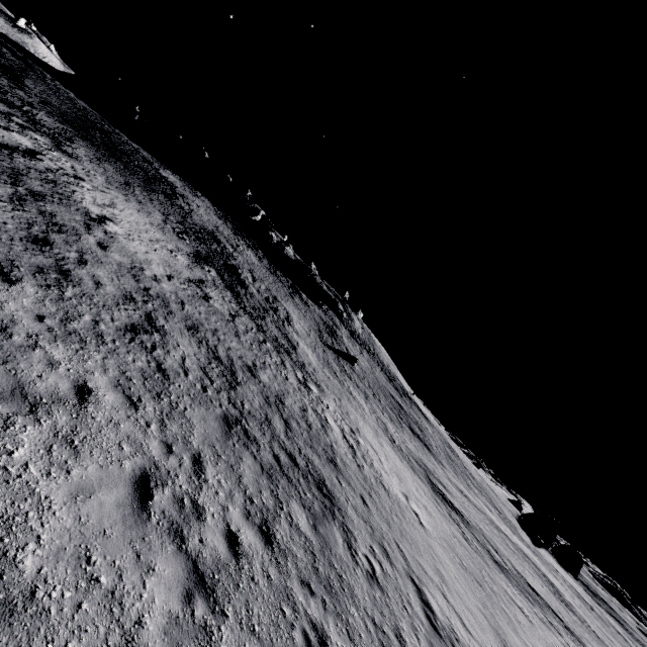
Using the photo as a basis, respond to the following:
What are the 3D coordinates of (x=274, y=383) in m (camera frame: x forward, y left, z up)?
(16.34, 2.48, -3.04)

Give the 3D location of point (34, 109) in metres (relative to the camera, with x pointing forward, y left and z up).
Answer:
(24.42, 21.79, 16.14)

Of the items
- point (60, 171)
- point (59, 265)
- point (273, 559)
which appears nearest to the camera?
point (273, 559)

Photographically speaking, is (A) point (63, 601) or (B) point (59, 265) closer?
(A) point (63, 601)

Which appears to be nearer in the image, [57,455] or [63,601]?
[63,601]

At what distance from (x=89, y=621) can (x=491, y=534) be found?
3602cm

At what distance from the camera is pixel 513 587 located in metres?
20.5

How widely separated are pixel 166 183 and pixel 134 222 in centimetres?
2191

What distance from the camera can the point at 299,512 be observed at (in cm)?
873

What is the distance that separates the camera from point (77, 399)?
609cm

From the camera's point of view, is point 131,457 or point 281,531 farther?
point 281,531

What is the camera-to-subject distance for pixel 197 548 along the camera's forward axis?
17.8 feet

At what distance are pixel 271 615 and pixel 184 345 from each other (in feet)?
29.1

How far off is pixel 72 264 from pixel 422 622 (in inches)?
588

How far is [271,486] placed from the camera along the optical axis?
8.69 m

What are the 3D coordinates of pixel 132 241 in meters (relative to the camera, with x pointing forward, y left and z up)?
(17.67, 10.41, 4.50)

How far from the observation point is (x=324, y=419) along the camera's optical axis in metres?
18.0

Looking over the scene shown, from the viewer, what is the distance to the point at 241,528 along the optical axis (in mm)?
6586

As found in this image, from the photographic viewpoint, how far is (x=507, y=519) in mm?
54312

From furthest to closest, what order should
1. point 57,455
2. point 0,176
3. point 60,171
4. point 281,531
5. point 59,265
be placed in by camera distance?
point 60,171 → point 0,176 → point 59,265 → point 281,531 → point 57,455

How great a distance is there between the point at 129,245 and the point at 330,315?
43.6m

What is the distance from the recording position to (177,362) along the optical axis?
34.3 feet

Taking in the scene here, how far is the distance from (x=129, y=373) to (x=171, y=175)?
157 feet
